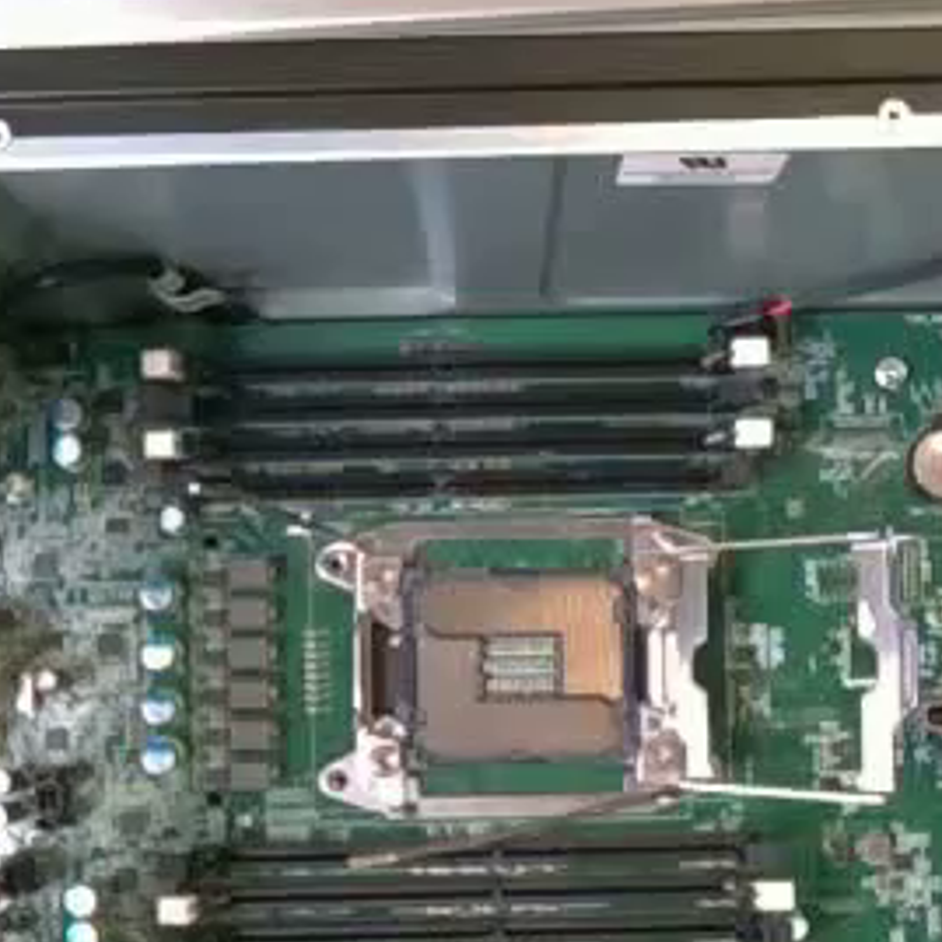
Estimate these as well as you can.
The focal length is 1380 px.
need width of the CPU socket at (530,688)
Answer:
Somewhere near 0.086 meters.
